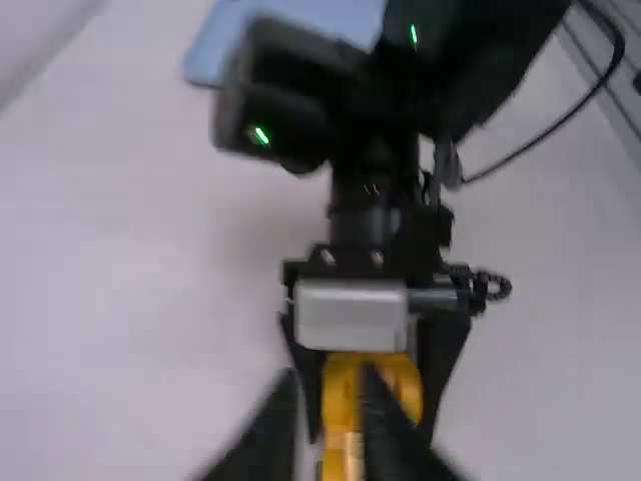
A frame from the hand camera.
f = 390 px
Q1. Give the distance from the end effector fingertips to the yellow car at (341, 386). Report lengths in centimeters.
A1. approx. 13.1 cm

